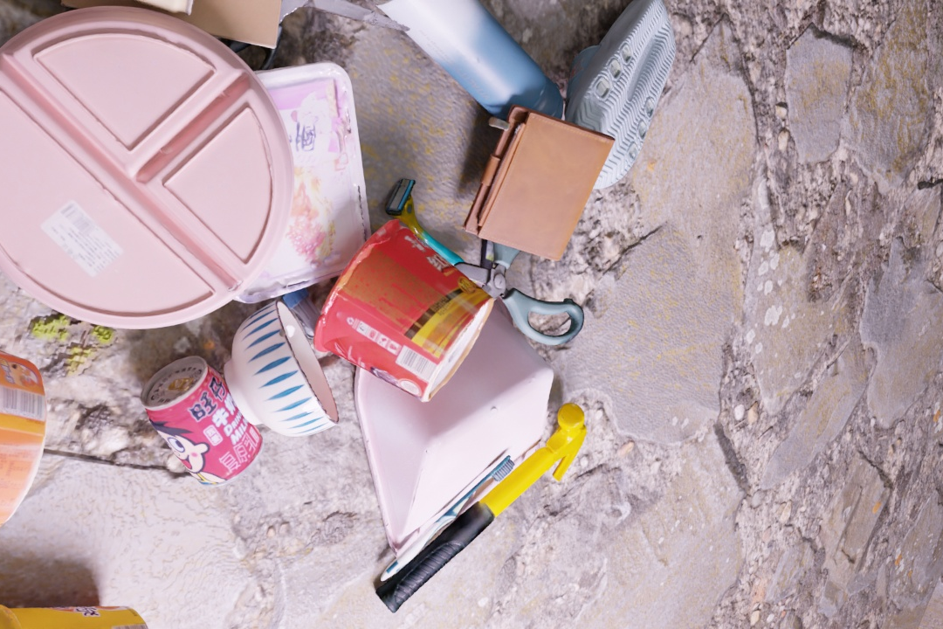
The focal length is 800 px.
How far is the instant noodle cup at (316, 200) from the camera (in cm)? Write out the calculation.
Endpoints: (320, 62), (297, 290)
Actual size ≈ 18.5 cm
Size in the image = √((320 − 297)² + (290 − 62)²) = 229 px
Depth = focal length × actual size / size in the image = 800 × 18.5 / 229 = 64.6 cm
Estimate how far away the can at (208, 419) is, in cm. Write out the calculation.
Endpoints: (162, 367), (237, 475)
Actual size ≈ 10.9 cm
Size in the image = √((237 − 162)² + (475 − 367)²) = 131 px
Depth = focal length × actual size / size in the image = 800 × 10.9 / 131 = 66.6 cm
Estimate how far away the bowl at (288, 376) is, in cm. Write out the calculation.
Endpoints: (251, 314), (311, 434)
Actual size ≈ 11.3 cm
Size in the image = √((311 − 251)² + (434 − 314)²) = 134 px
Depth = focal length × actual size / size in the image = 800 × 11.3 / 134 = 67.5 cm
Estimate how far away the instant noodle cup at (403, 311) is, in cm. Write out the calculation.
Endpoints: (409, 228), (317, 349)
Actual size ≈ 13.2 cm
Size in the image = √((409 − 317)² + (349 − 228)²) = 152 px
Depth = focal length × actual size / size in the image = 800 × 13.2 / 152 = 69.5 cm
